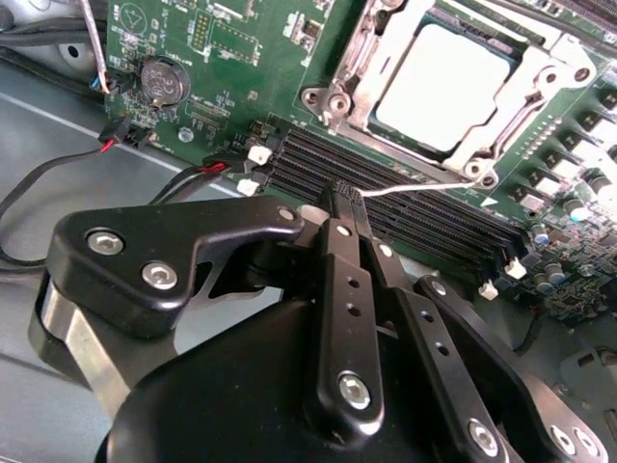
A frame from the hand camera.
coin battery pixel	(x=162, y=79)
